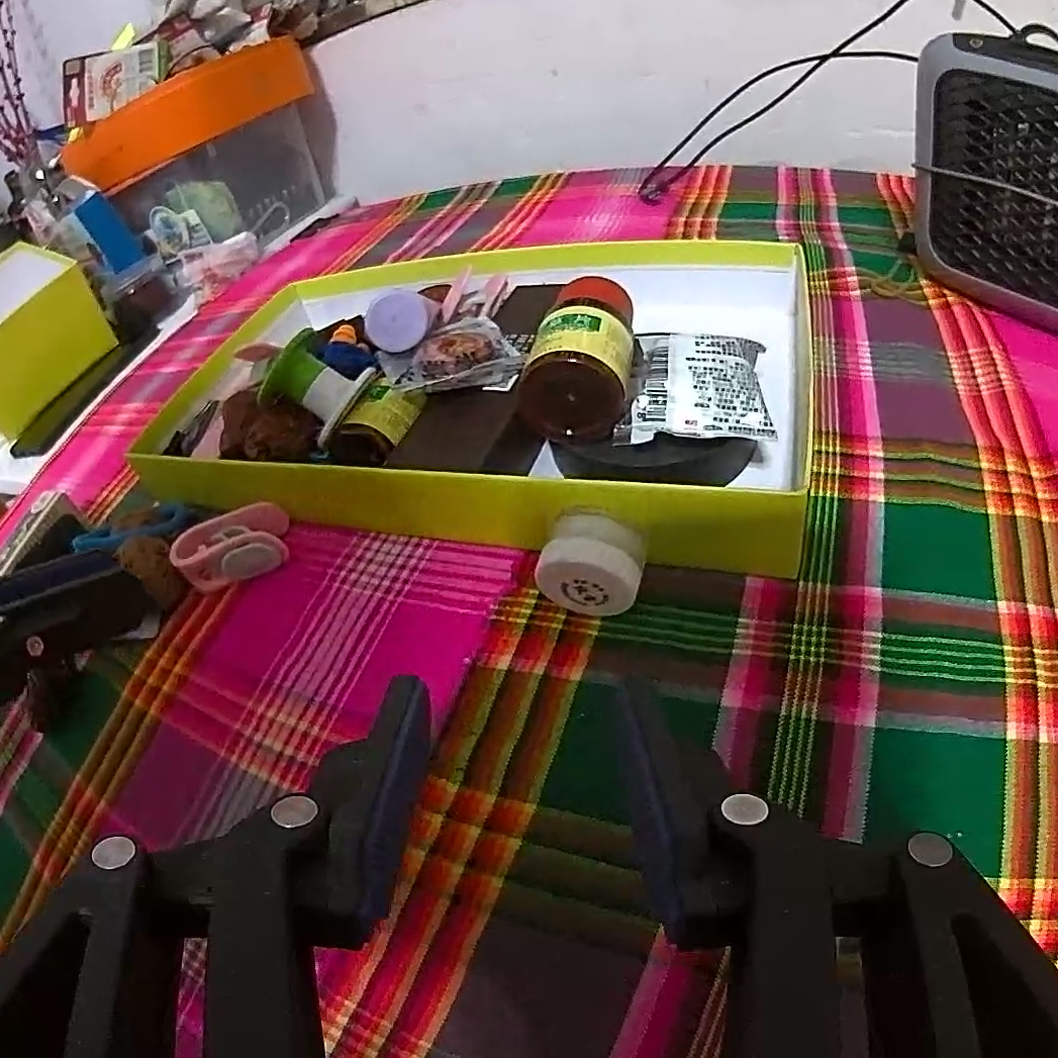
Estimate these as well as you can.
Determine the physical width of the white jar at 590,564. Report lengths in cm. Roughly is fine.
In reality, the white jar at 590,564 is 3 cm wide.

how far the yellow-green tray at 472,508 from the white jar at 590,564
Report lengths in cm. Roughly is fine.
Measured point to point, the yellow-green tray at 472,508 and the white jar at 590,564 are 5 cm apart.

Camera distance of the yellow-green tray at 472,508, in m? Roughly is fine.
Relative to the camera, the yellow-green tray at 472,508 sits at a depth of 0.18 m.

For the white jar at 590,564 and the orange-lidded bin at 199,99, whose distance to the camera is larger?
Of the white jar at 590,564 and the orange-lidded bin at 199,99, the more remote from the camera is the orange-lidded bin.

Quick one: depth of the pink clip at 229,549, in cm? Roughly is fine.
Relative to the camera, the pink clip at 229,549 sits at a depth of 21 cm.

